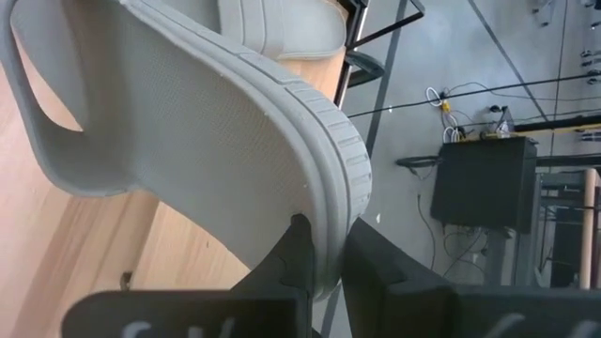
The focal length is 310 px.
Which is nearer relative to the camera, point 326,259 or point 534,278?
point 326,259

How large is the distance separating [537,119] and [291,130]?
448.2cm

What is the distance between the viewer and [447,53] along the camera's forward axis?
7.792 ft

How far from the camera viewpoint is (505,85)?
3.038 m

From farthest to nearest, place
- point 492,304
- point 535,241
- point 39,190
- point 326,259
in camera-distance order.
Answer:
point 535,241
point 39,190
point 326,259
point 492,304

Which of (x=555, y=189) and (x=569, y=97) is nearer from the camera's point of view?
(x=555, y=189)

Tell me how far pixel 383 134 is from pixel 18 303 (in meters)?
1.825

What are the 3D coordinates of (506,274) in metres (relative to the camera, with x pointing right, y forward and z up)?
(1.528, 2.209, -0.759)

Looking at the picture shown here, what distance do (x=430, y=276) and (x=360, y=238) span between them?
23mm

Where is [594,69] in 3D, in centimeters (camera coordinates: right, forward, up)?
(402.6, 409.8, 139.0)

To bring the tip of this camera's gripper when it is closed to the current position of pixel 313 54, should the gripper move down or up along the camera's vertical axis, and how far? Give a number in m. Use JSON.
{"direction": "up", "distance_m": 0.174}

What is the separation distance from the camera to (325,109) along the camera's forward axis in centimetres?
10.5

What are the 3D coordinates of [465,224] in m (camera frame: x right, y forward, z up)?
(1.113, 2.017, -0.358)

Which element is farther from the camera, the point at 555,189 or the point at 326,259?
the point at 555,189

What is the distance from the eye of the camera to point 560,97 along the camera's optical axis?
374.3cm

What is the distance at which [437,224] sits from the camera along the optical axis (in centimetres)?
223.0

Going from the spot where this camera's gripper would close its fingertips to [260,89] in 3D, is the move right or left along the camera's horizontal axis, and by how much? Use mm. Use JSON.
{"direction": "left", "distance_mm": 24}

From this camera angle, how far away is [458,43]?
2.487 metres

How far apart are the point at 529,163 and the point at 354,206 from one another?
7.568 feet

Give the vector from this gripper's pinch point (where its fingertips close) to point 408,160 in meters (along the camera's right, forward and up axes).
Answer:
(0.711, 1.895, 0.092)

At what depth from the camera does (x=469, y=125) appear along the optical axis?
8.306ft

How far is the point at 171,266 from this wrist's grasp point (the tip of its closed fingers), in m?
0.278

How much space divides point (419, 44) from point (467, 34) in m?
0.768

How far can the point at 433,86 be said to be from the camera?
2.246 meters

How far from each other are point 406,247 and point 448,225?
1.791ft

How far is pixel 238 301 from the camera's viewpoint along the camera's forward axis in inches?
1.36

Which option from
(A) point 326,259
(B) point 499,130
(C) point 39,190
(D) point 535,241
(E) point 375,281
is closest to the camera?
(E) point 375,281
